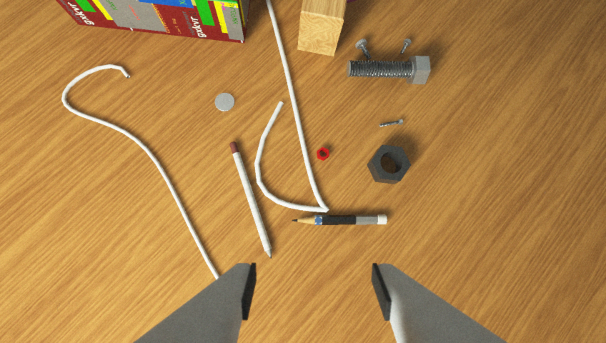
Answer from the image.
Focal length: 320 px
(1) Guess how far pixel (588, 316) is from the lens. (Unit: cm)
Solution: About 34.7 cm
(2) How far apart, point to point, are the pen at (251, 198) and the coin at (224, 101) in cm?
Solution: About 11.8 cm
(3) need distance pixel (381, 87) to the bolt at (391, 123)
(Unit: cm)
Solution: About 4.9 cm
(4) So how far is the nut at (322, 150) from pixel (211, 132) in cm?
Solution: About 12.7 cm
